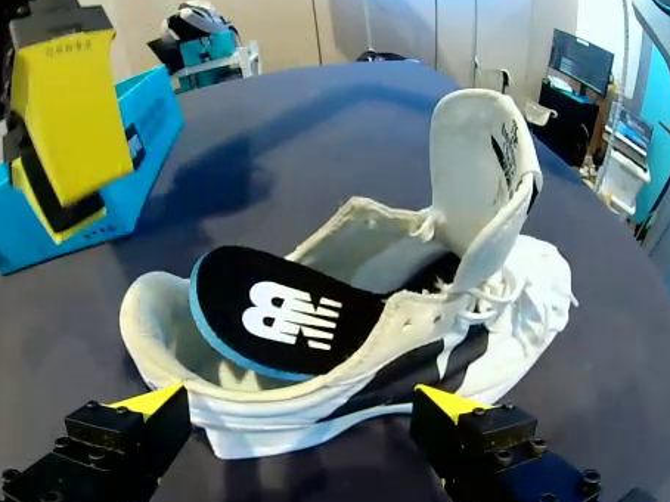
Say the depth of the spot at (223, 455). Report lengths in cm. Digits only. 15.2
Say the depth of the spot at (55, 349). Report lengths in cm. Digits only. 20.5
Say the depth of the spot at (176, 195). Report lengths in cm. Digits only. 36.4
Say the depth of the spot at (151, 216). Report lengths in cm. Digits only. 33.8
Say the depth of the spot at (523, 327). Report lengths in cm. Digits only. 15.4
